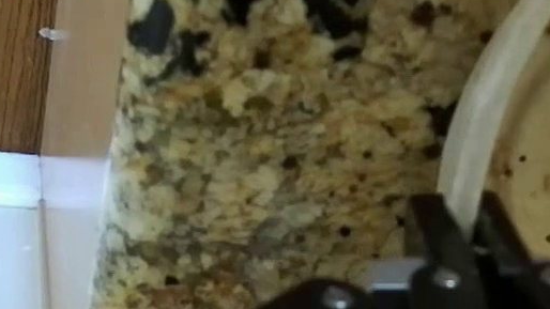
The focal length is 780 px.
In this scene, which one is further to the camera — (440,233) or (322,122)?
(322,122)

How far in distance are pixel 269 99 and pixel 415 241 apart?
72 millimetres

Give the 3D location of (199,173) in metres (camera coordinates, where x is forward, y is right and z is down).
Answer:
(0.210, -0.020, 0.005)

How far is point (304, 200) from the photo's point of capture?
22.3 centimetres

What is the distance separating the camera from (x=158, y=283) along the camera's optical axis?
0.22 metres

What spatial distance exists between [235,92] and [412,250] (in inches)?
2.83

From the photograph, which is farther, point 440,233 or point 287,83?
point 287,83

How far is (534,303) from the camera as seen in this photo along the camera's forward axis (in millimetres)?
126

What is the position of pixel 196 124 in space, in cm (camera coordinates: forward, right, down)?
(20.4, -2.0, -0.8)

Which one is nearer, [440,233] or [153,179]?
[440,233]

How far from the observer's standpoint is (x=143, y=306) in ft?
0.73

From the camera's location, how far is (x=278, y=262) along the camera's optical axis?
9.04 inches

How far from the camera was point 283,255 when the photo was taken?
22.9 cm

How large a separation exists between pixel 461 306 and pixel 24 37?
1052mm

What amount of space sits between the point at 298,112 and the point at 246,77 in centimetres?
1.8

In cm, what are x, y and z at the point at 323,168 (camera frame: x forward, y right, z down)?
(22.0, 1.4, 0.4)

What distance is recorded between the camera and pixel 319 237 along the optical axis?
23.0 cm

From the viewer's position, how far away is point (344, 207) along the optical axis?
8.97 inches

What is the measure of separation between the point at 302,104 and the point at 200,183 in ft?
0.11

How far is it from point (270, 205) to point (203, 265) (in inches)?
1.00

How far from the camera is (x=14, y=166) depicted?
1119 mm
